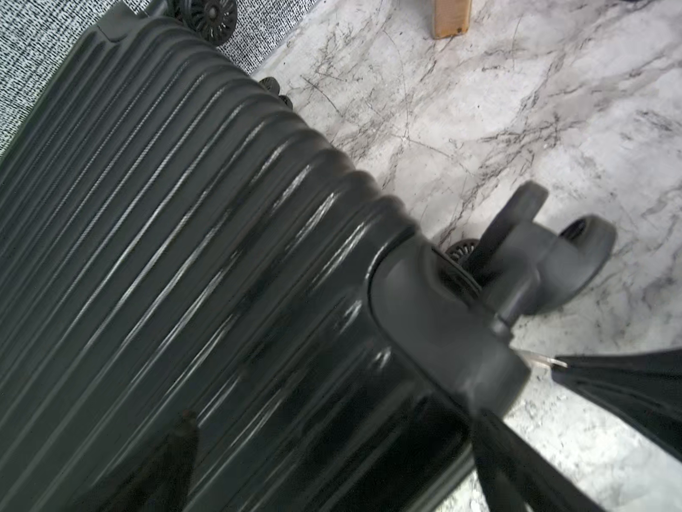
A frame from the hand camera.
When the point at [396, 67] and the point at [567, 144] are compared by distance to the camera, the closer is the point at [567, 144].
Looking through the camera, the point at [285, 43] is about 415 millimetres away.
Relative to the camera, the point at [391, 268] sits at a depth of 121 millimetres.
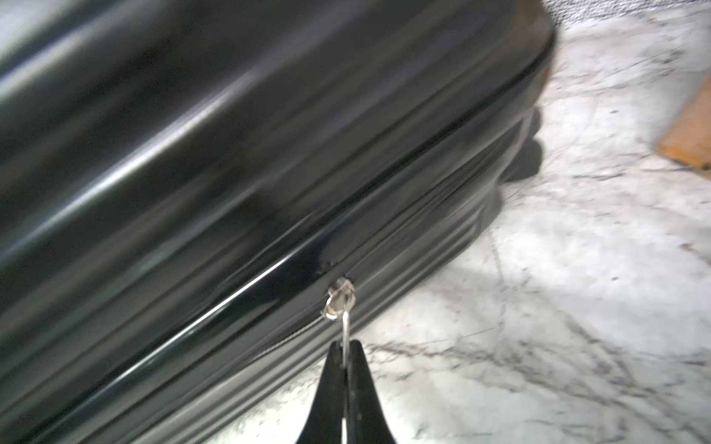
When the point at [418, 118] and the point at [557, 303] are compared by distance to the camera, the closer is the point at [418, 118].
Looking through the camera, the point at [417, 124] is about 67 millimetres away.
Relative to the camera, the point at [494, 334] sits at a depth of 163 millimetres.
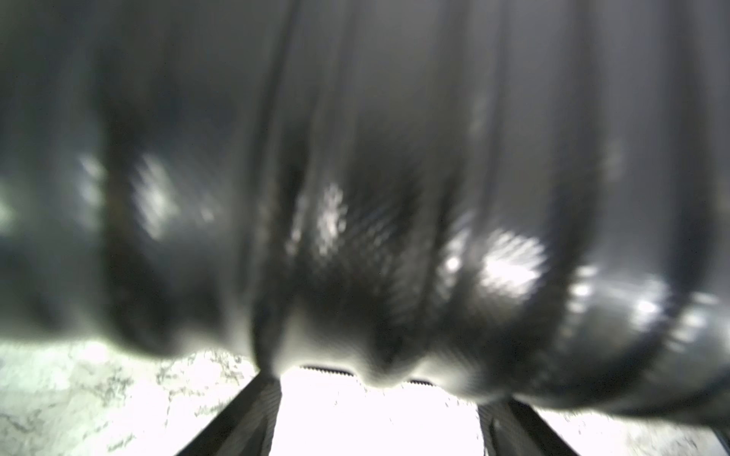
When the point at [454, 426] and the point at [446, 389] are compared by distance to the camera, the closer is the point at [446, 389].
Looking through the camera, the point at [237, 378] is about 201 millimetres away.
Relative to the camera, the point at [608, 421] sits at a depth of 268 millimetres.
